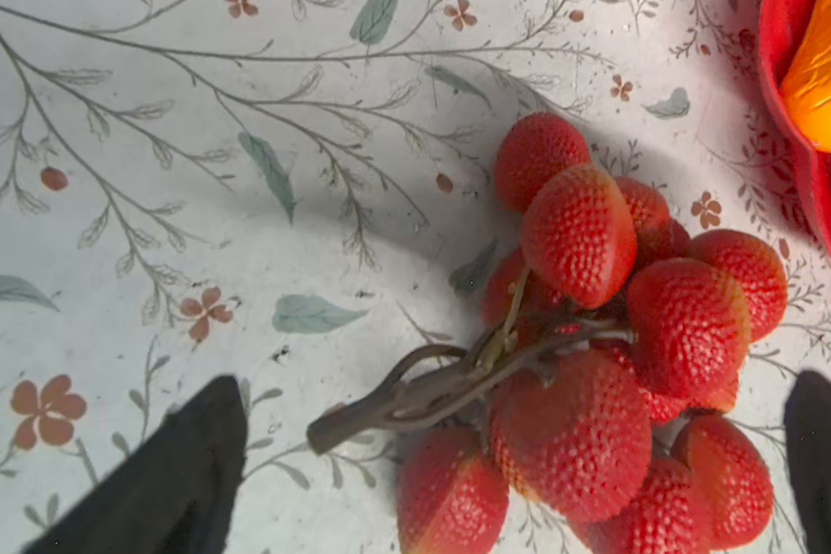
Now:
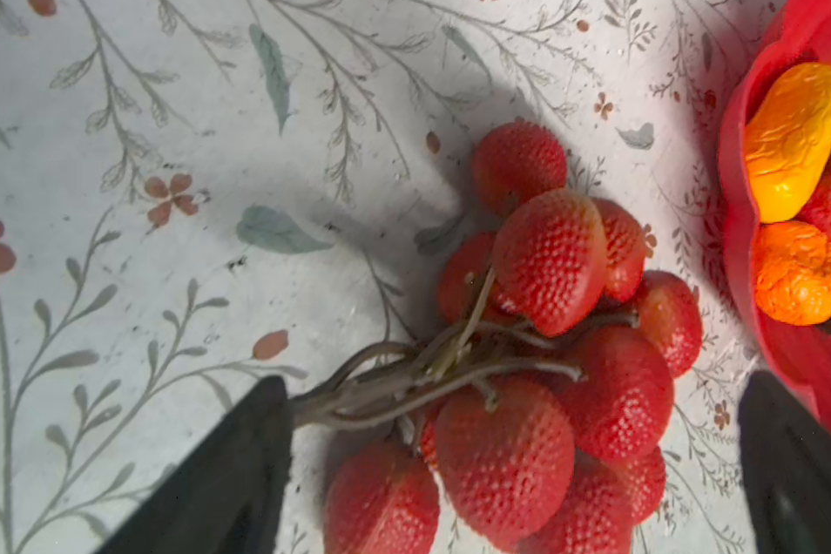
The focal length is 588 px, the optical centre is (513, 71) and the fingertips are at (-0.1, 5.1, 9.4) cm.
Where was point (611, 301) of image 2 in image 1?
[651, 254]
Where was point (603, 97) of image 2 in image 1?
[618, 79]
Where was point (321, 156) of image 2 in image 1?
[336, 231]
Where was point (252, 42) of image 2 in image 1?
[244, 149]
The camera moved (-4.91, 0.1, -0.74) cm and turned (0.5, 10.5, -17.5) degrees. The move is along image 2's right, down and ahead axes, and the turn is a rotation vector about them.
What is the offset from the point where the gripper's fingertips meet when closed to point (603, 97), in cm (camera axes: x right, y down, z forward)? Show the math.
Same point in image 1: (618, 79)
Lens distortion: small
With the camera's turn undone = (618, 79) rotated by (-0.5, -10.5, 17.5) degrees = (503, 98)
Shift in x = 503 − 603 = -100 px
Pixels from centre = 503 − 513 = -10 px
Depth = (focal length × move right − pixels from centre × move ahead) ÷ shift = (588 × (-4.91) − (-10) × (-0.74)) ÷ (-100) = (-2887.08 − 7.4) ÷ (-100) = -2894.48 ÷ (-100) = 28.9 cm
Right of the camera = (x − centre x) × depth ÷ focal length = (603 − 513) × 28.9 ÷ 588 = 4.4 cm
Down from the camera = (y − centre y) × depth ÷ focal length = (97 − 71) × 28.9 ÷ 588 = 1.3 cm
From the fingertips = (right, down, depth) − fingertips = (4.4, 1.3, 28.9) − (-0.1, 5.1, 9.4) = (4.5, -3.8, 19.5) cm
Between the fingers? no
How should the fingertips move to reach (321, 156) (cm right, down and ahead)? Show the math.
Same point in image 1: (336, 231)
Lens distortion: small
With the camera's turn undone = (336, 231) rotated by (-0.5, -10.5, 17.5) degrees = (165, 167)
Shift in x = 165 − 321 = -156 px
Pixels from centre = 165 − 513 = -348 px
Depth = (focal length × move right − pixels from centre × move ahead) ÷ shift = (588 × (-4.91) − (-348) × (-0.74)) ÷ (-156) = (-2887.08 − 257.52) ÷ (-156) = -3144.6 ÷ (-156) = 20.2 cm
Right of the camera ≈ -6.6 cm
Down from the camera ≈ 2.7 cm
From the fingertips = (right, down, depth) − fingertips = (-6.6, 2.7, 20.2) − (-0.1, 5.1, 9.4) = (-6.5, -2.4, 10.8) cm
Between the fingers? no
